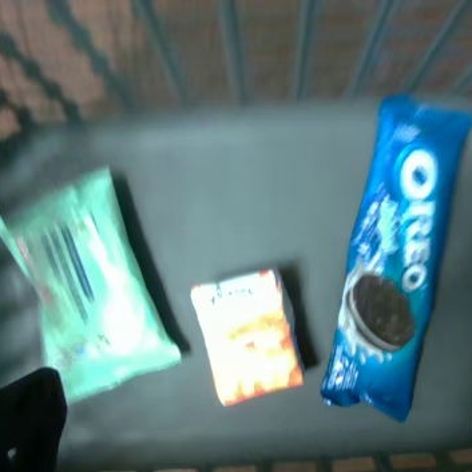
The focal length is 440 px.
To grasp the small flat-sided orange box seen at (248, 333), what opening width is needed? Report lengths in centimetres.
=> Probably around 5 centimetres.
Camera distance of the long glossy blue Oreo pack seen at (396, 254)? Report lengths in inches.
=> Close to 11 inches.
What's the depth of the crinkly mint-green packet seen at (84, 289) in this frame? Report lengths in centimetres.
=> Roughly 27 centimetres.
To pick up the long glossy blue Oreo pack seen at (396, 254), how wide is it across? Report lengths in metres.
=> Close to 0.06 metres.
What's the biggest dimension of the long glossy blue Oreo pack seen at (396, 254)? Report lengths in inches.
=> 8 inches.
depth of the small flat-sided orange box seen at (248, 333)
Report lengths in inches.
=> Depth: 10 inches.
